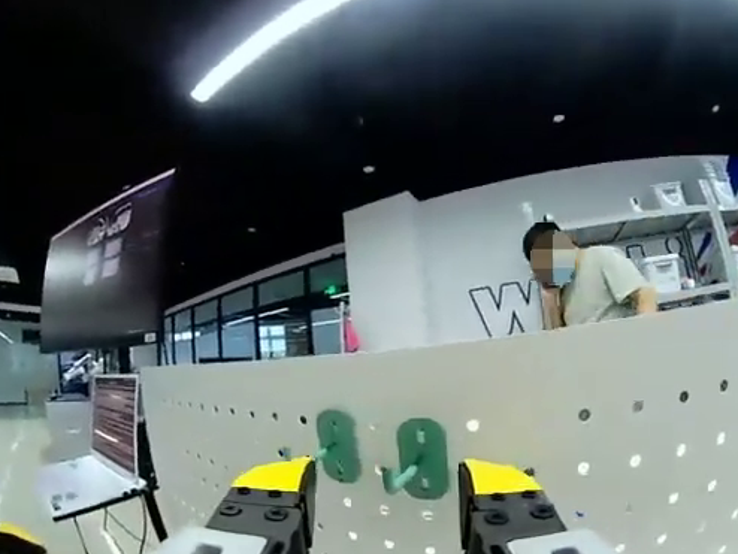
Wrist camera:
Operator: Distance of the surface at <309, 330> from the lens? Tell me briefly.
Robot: About 389 cm from the camera.
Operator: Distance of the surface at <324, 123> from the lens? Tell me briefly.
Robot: About 214 cm from the camera.
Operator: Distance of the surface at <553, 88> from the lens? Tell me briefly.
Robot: About 165 cm from the camera.
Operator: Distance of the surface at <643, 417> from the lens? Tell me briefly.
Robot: About 9 cm from the camera.
